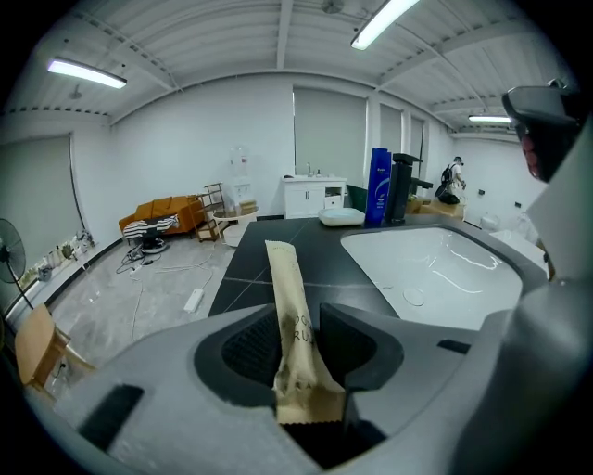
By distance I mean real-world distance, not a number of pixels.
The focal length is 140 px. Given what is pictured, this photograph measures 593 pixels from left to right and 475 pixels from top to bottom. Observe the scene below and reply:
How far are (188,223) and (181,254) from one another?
24.92 inches

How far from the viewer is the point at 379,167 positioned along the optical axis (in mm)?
297

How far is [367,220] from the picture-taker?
1.240ft

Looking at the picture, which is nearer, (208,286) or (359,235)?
(359,235)

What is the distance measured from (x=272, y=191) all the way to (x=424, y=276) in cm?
270.2

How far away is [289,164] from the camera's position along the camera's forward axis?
8.053 feet

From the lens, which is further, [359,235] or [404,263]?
[359,235]

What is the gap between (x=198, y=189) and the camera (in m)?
2.356

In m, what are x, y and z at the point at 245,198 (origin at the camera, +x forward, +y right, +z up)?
(2.141, -0.841, 0.623)

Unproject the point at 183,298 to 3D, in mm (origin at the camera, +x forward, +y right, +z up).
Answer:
(1012, -1037, -568)

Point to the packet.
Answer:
[285, 288]

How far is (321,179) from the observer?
2207 millimetres

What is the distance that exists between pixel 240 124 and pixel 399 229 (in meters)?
2.900

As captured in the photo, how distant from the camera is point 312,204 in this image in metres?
2.364

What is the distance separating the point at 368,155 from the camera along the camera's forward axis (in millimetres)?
2633

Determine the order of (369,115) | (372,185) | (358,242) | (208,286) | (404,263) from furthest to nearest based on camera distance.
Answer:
(369,115) → (208,286) → (372,185) → (358,242) → (404,263)

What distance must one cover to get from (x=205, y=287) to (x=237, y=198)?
144.8 centimetres

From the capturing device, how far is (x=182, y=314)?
87.2cm
